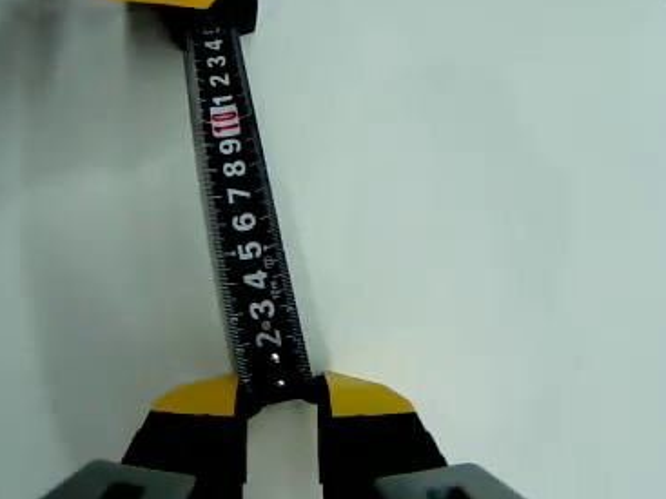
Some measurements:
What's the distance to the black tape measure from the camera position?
11.3 cm
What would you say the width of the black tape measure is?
2.2 cm
